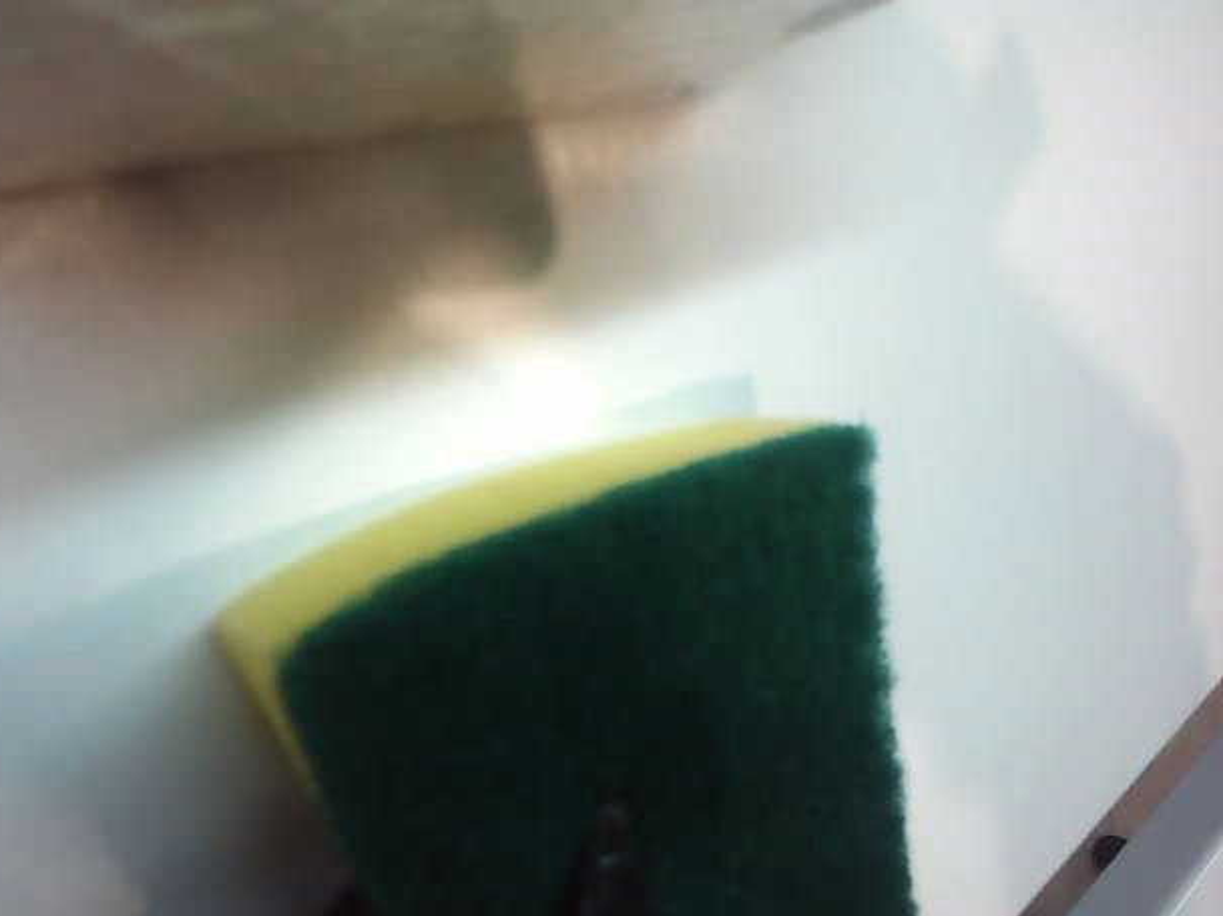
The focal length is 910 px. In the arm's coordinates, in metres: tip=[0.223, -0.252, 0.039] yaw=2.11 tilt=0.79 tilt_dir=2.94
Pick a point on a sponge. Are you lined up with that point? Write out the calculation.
Sponge: pixel (631, 623)
Where the gripper would land if it went straight down: (508, 850)
Gap right in the picture ~ 0.009 m
Gap up in the picture ~ 0.024 m
Picture right, in the arm's axes = (cos(yaw), sin(yaw)) = (cos(2.11), sin(2.11)) = (-0.513, 0.858)
Picture up, in the arm's axes = (-sin(yaw), cos(yaw)) = (-0.858, -0.513)
Move = gap right * picture right + gap up * picture up = 0.009 * (-0.513, 0.858) + 0.024 * (-0.858, -0.513) = (-0.025, -0.005) m
New position = tip + move = (0.223, -0.252) + (-0.025, -0.005) = (0.198, -0.257) m
Length of the move = sqrt((-0.025)**2 + (-0.005)**2) = 0.025 m
Lined up (within 0.02 m)? 0.025 >= 0.02, so no
